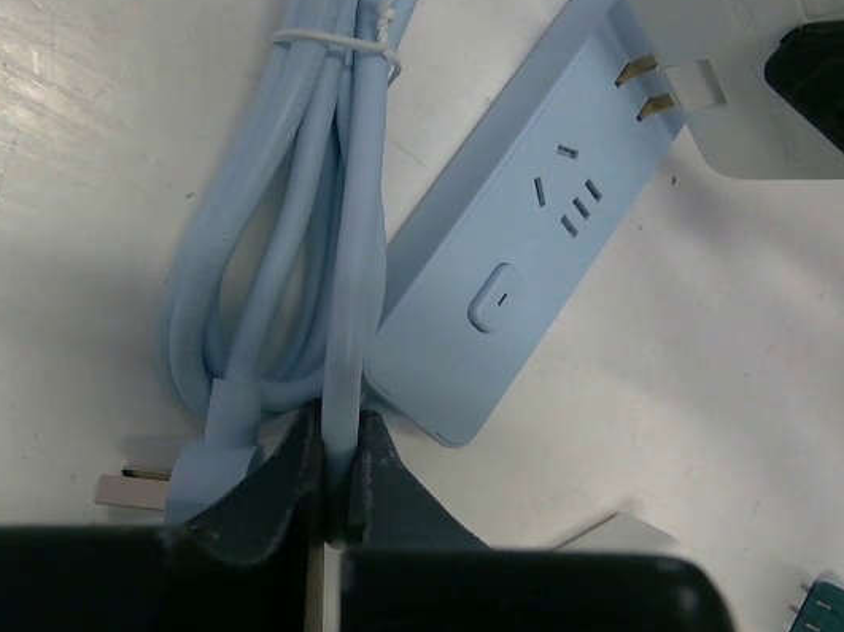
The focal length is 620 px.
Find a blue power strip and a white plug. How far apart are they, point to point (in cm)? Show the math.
Blue power strip: at (507, 232), depth: about 15.6 cm
White plug: at (716, 19), depth: about 13.1 cm
Offset in the image plane: about 5.7 cm
Depth offset = 15.6 - 13.1 = 2.5 cm
Distance = sqrt(offset in the image plane^2 + depth offset^2) = sqrt(5.7^2 + 2.5^2) = 6.2 cm
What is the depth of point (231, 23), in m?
0.14
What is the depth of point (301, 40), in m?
0.12
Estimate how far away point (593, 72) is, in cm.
16.0
